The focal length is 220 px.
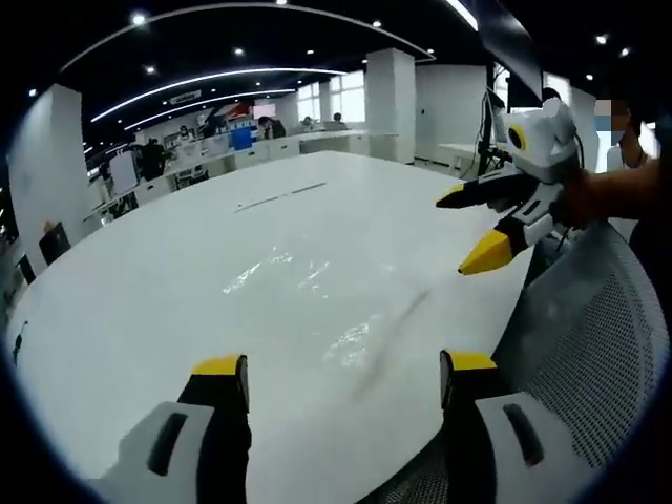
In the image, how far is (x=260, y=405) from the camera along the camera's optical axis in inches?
6.12

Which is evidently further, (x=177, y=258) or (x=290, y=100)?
(x=290, y=100)

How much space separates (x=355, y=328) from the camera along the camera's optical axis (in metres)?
0.234

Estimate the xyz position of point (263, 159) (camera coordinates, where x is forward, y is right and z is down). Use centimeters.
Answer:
(245.0, -97.0, -115.8)

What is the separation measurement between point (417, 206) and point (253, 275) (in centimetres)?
41.0

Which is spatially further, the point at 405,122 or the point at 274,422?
the point at 405,122

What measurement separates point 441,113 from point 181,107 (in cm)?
692.3

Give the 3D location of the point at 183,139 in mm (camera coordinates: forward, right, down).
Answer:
(4079, -4092, -2940)

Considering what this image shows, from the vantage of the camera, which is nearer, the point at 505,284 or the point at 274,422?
the point at 274,422

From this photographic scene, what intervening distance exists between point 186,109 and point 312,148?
4889mm

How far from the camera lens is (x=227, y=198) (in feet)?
2.097

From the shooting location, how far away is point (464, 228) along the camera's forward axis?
42.3 centimetres

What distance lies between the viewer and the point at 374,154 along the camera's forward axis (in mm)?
3902

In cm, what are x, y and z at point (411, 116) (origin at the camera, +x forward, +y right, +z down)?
(391.7, 147.7, -291.4)

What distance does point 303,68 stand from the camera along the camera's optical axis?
4.279 metres

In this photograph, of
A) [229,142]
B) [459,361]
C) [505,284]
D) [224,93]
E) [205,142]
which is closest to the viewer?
[459,361]

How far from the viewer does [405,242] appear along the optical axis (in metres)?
0.379

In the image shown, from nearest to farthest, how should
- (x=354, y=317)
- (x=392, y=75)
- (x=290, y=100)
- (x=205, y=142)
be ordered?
(x=354, y=317)
(x=205, y=142)
(x=392, y=75)
(x=290, y=100)

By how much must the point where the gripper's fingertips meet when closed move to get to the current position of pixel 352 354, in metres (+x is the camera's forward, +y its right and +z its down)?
(0.081, 0.013, 0.051)

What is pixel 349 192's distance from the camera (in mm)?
611

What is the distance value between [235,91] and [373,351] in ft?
24.483

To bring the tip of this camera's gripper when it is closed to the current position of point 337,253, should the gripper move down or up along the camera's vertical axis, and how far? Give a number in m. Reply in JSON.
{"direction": "up", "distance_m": 0.050}

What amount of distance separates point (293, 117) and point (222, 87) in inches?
100.52

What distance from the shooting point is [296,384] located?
0.581 ft

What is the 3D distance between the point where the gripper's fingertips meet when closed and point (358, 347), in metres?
0.101

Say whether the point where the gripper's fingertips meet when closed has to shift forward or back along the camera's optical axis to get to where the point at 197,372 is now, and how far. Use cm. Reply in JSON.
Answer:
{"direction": "back", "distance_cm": 4.9}

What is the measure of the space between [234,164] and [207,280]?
2568mm
